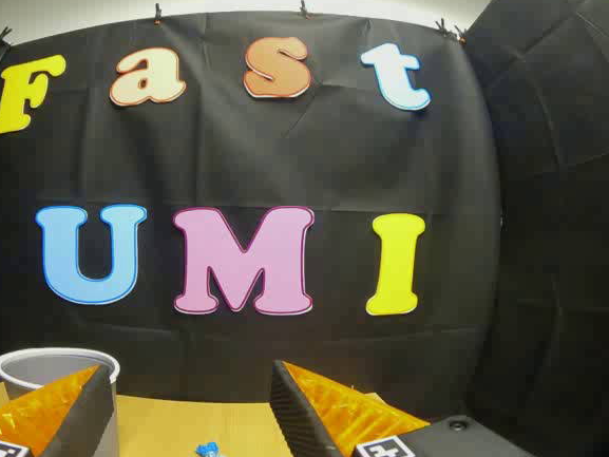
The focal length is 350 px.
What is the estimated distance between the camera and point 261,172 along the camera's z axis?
2.916ft

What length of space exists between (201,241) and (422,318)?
27.37 inches

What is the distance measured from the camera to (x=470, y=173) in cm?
104.1

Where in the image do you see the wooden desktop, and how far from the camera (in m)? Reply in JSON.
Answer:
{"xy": [188, 425], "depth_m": 0.661}

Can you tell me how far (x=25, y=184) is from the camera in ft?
2.430

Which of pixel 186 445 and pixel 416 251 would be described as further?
pixel 416 251

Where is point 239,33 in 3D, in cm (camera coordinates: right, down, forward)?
(-16.2, -74.2, 95.2)

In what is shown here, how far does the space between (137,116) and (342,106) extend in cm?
61.4

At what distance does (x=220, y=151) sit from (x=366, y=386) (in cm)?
87.6

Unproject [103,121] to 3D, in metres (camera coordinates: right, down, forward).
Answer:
(-0.566, -0.366, 0.816)

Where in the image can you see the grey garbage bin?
(56, 373)

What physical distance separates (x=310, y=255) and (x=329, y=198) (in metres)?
0.181

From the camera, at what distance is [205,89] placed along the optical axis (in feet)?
2.915

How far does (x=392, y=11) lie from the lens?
116.3 cm

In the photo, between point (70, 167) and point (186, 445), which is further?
point (70, 167)

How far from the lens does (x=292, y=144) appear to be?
920mm

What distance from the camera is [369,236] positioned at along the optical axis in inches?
36.82

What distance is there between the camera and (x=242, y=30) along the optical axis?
95.7 centimetres
